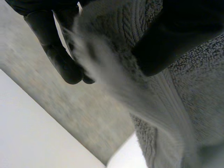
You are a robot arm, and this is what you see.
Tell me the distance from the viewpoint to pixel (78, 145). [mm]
approx. 650 millimeters
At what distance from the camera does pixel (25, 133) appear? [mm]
approx. 517 millimeters
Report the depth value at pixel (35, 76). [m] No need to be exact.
approx. 0.66 meters
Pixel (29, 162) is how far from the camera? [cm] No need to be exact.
approx. 46 centimeters
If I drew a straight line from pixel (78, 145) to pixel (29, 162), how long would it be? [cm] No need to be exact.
approx. 23 centimeters
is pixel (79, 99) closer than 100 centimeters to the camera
yes
